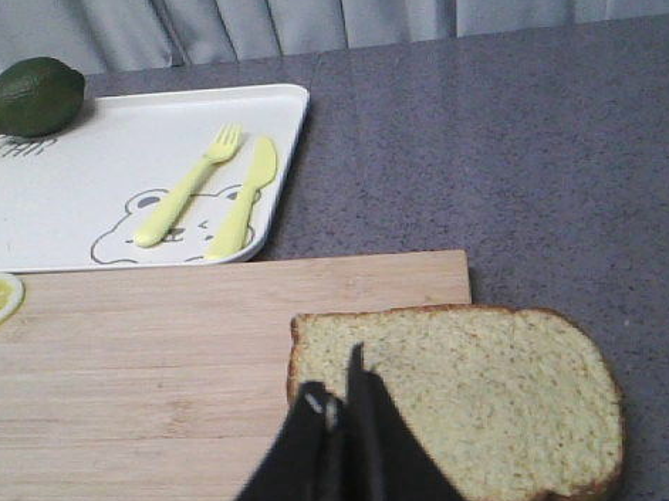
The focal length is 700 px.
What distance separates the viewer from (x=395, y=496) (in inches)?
3.10

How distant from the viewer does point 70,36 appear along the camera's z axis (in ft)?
2.451

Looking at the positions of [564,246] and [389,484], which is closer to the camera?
[389,484]

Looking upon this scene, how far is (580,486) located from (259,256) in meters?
0.256

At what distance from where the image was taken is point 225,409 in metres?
0.337

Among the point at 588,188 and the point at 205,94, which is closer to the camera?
the point at 588,188

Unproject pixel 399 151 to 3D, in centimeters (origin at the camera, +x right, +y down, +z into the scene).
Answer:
(5.1, -7.8, 54.7)

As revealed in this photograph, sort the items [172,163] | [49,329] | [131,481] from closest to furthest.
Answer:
[131,481], [49,329], [172,163]

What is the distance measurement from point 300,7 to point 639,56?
324mm

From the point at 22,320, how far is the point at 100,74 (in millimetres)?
435

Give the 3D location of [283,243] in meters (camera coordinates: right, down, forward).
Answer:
(-0.034, -0.005, 0.467)

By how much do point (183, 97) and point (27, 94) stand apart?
0.134 meters

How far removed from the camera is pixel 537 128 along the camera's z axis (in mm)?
544

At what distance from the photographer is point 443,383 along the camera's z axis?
30.8cm

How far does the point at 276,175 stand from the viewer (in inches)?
20.93

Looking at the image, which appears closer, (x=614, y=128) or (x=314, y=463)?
(x=314, y=463)

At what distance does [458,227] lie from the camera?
45.4cm

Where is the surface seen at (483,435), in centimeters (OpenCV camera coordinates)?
(6.0, 7.4, 28.4)

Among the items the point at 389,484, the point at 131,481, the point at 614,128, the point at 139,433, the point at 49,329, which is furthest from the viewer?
the point at 614,128

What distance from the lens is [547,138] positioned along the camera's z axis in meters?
0.531

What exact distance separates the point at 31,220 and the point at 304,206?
20.9cm

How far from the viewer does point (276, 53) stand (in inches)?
29.21

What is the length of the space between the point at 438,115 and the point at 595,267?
0.737ft
